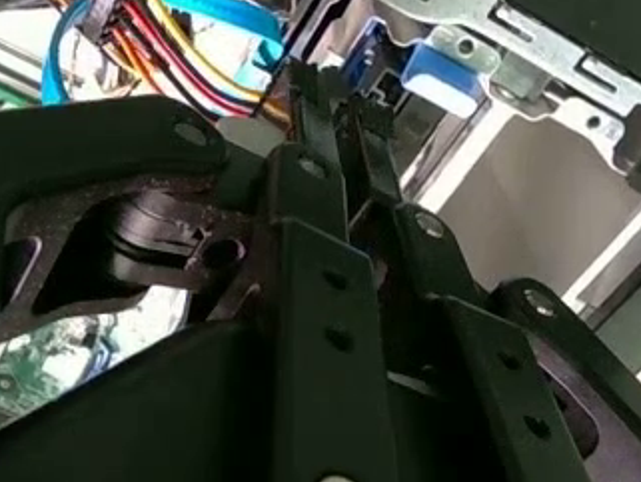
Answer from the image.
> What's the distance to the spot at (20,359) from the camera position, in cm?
~40.3 centimetres
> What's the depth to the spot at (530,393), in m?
~0.092 metres
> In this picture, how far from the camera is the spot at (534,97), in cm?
~18.6 centimetres
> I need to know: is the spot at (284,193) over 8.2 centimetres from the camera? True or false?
True
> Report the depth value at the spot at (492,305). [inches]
~4.8 inches
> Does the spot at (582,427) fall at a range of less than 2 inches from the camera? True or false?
False
